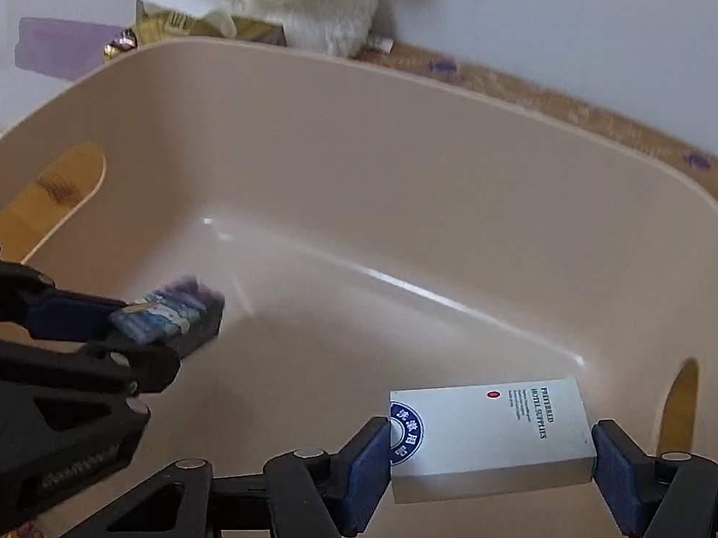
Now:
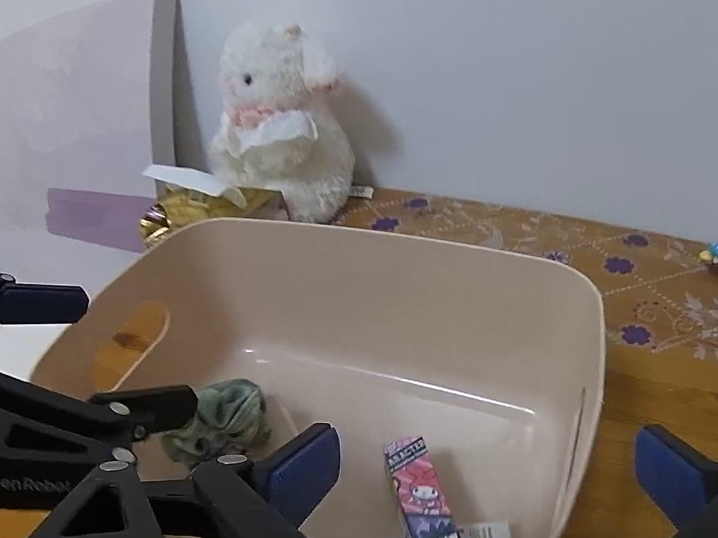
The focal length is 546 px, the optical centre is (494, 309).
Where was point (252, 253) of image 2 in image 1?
[230, 89]
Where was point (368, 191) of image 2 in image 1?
[387, 44]
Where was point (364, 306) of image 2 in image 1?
[374, 179]
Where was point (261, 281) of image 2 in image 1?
[237, 129]
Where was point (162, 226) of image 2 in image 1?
[127, 51]
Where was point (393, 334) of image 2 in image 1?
[408, 224]
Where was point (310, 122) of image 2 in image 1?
out of view
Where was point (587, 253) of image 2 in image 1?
hidden
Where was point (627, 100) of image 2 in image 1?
out of view
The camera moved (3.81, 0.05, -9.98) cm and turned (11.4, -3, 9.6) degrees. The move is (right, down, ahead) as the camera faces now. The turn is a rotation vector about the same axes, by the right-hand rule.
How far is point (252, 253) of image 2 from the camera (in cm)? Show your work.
In image 1: (230, 89)
Lens distortion: too large to triangulate
Estimated depth ≈ 35.7 cm
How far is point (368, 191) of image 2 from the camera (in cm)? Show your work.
In image 1: (387, 44)
Lens distortion: too large to triangulate
Estimated depth ≈ 63.1 cm
